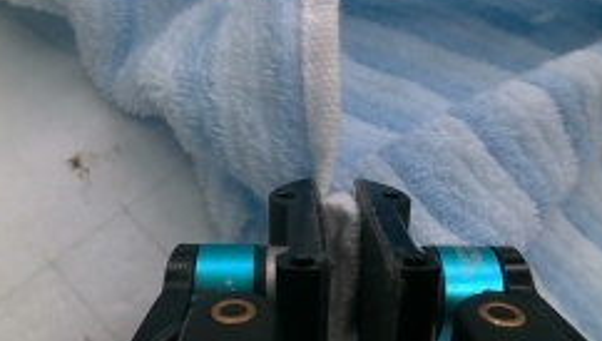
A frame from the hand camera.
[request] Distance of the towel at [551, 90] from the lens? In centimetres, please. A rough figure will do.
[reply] 12 centimetres
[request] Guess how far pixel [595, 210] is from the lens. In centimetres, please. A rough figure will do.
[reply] 13 centimetres
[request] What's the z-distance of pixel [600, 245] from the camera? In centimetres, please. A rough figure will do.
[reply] 12 centimetres
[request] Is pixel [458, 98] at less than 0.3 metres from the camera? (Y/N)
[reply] Y
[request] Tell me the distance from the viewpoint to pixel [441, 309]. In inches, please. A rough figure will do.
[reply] 3 inches
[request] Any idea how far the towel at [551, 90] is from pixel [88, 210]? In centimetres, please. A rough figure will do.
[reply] 11 centimetres
